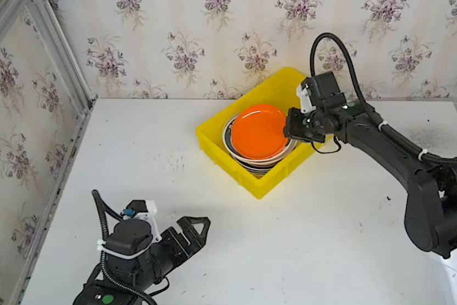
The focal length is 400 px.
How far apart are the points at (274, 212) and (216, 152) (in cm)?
20.7
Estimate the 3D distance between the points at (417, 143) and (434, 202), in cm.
59.3
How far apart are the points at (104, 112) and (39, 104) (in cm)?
21.0
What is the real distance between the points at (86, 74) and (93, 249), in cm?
76.2
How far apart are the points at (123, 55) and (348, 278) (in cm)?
86.6
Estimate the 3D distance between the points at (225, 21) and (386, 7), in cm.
44.2
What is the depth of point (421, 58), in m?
1.202
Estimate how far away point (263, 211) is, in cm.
100.4
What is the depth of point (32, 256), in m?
0.956
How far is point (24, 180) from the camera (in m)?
0.969
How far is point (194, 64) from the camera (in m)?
1.202
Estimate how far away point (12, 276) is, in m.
0.914
